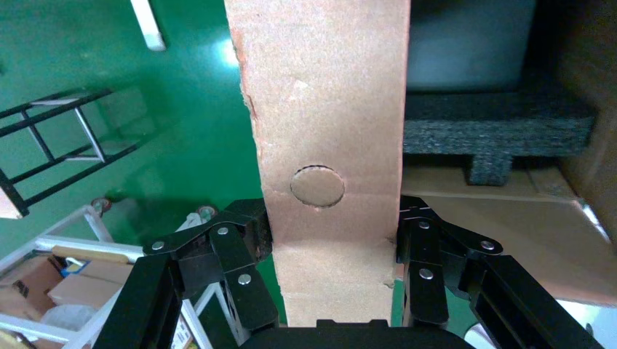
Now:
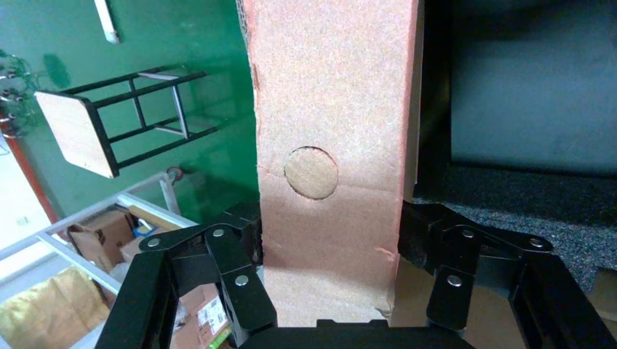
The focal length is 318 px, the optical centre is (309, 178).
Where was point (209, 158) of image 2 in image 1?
[138, 180]
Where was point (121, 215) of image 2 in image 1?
[43, 260]
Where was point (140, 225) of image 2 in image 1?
[68, 265]
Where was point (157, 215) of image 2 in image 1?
[90, 249]
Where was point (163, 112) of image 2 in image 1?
[72, 141]
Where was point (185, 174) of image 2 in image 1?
[113, 203]
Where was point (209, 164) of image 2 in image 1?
[138, 187]
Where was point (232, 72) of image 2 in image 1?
[141, 85]
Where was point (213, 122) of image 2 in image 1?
[131, 141]
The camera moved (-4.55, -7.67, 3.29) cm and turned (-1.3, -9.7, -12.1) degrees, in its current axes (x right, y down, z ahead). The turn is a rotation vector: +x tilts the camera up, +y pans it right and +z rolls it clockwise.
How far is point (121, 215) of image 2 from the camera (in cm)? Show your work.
Match in image 1: (43, 260)
Lens distortion: small
With the camera's turn undone = (43, 260) rotated by (1.3, 9.7, 12.1) degrees = (116, 198)
Disparity in y = 198 − 215 = -17 px
Pixels from centre = 198 − 178 = 20 px
Depth = (focal length × move down − pixels from centre × move ahead) ÷ disparity = (318 × (-7.67) − 20 × 3.29) ÷ (-17) = (-2439.06 − 65.8) ÷ (-17) = -2504.86 ÷ (-17) = 147.3 cm
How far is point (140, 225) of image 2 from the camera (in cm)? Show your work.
Match in image 1: (68, 265)
Lens distortion: small
With the camera's turn undone = (68, 265) rotated by (1.3, 9.7, 12.1) degrees = (134, 207)
Disparity in y = 207 − 225 = -18 px
Pixels from centre = 207 − 178 = 29 px
Depth = (focal length × move down − pixels from centre × move ahead) ÷ disparity = (318 × (-7.67) − 29 × 3.29) ÷ (-18) = (-2439.06 − 95.41) ÷ (-18) = -2534.47 ÷ (-18) = 140.8 cm
